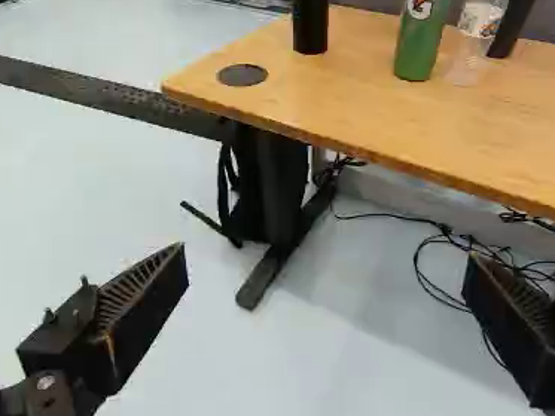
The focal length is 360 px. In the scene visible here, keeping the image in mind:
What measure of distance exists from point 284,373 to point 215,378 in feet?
0.55

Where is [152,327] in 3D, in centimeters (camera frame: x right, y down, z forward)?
(-5.1, 4.9, 16.0)

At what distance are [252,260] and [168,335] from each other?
0.30 m

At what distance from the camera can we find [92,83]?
6.781 ft

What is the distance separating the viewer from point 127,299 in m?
0.15

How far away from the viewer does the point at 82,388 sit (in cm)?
12.1

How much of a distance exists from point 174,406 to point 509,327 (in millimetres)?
914

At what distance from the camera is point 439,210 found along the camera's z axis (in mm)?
1158

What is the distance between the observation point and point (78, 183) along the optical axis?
146.7 cm

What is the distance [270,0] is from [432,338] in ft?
9.85

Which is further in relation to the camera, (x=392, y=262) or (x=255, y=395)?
(x=392, y=262)

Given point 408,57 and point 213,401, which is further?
point 213,401

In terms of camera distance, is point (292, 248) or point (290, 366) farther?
point (292, 248)

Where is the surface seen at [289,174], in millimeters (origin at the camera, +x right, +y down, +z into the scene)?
(35, -93, 968)

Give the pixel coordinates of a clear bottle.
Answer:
(479, 28)

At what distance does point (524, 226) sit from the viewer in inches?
40.85

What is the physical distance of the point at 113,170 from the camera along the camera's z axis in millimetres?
1510

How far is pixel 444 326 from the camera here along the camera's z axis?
3.073 feet
